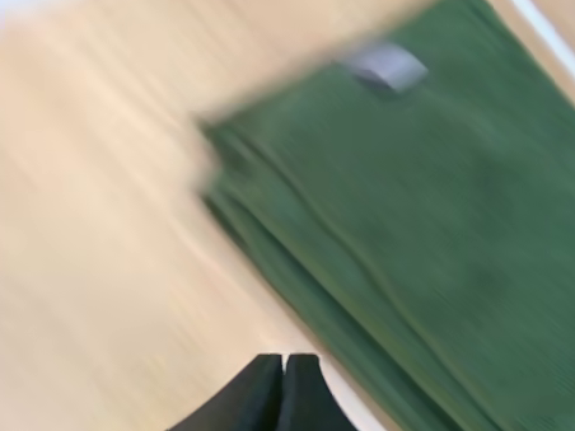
When resizing the outline of the towel at (448,224) to match the small grey tag at (386,65), would a scale factor below 1 be an error?
no
To describe the towel at (448,224) compared to the small grey tag at (386,65) in real life, which word is inaccurate, bigger or smaller?
smaller
Were the towel at (448,224) exchanged with an item placed at the very middle of the picture, in which direction, right or left, would the item be carried?
right
